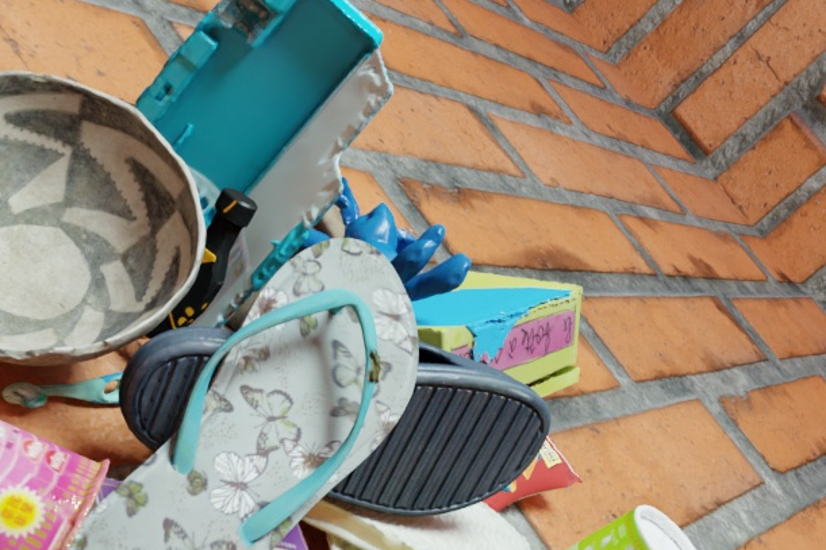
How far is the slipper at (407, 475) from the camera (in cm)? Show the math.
Edges: (119, 410), (544, 442)
Real size across the view ≈ 24.8 cm
Size in the image = sqrt((544 - 119)^2 + (442 - 410)^2) = 426 px
Focal length ≈ 1240 px
Depth = focal length * real size / size in the image = 1240 * 24.8 / 426 = 72.2 cm
